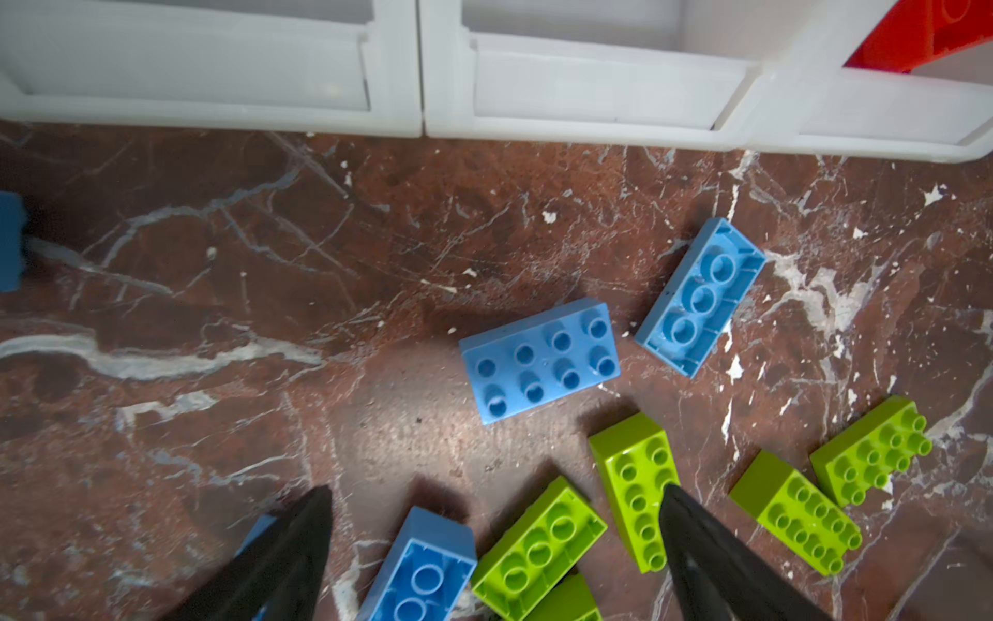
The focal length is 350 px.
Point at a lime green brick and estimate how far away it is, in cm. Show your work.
Location: (560, 525)
Edge pixels: (511, 527), (563, 576)
Span in pixels = √((563 − 511)² + (576 − 527)²) = 71 px
Physical span ≈ 3.5 cm
Distance = focal length × physical span ÷ span in pixels = 350 × 3.5 ÷ 71 = 17.3 cm
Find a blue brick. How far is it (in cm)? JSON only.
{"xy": [705, 292], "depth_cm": 16.6}
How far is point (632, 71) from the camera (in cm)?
10.9
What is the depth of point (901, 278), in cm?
19.4
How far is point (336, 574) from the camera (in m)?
0.164
